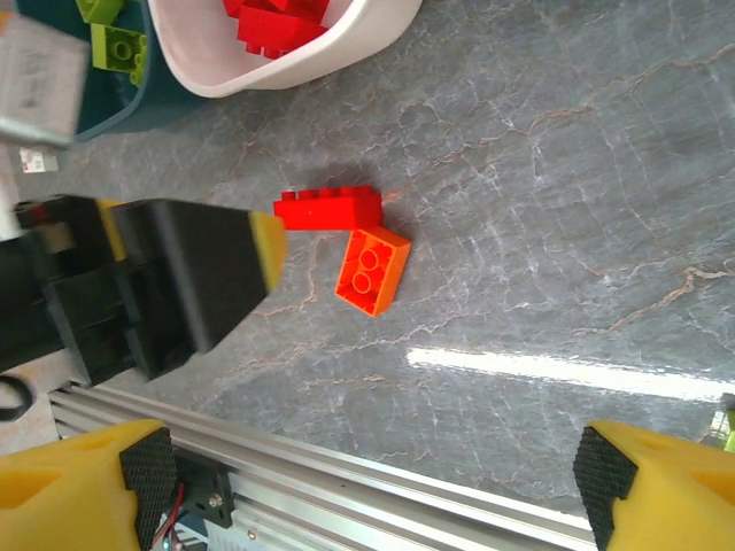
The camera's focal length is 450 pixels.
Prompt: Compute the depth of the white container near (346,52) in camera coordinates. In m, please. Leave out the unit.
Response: 0.228

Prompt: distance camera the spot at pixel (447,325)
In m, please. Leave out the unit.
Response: 0.272

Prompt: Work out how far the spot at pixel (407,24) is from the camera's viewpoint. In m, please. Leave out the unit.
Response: 0.237

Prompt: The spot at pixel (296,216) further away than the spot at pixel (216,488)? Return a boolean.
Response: False

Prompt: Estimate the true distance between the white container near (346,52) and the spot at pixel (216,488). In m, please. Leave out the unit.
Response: 0.412

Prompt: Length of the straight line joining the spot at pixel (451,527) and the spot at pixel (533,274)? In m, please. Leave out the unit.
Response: 0.190

